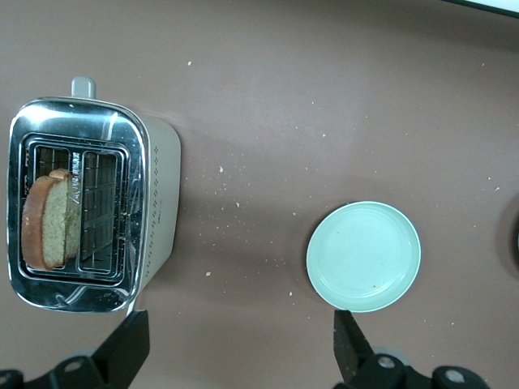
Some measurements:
### teleop here, will the blue plate @ x=365, y=253 fit between the pads at 10 cm open? Return a boolean.
false

### Can you tell me whether the blue plate @ x=365, y=253 or the bread @ x=51, y=212 is closer to the camera?
the bread

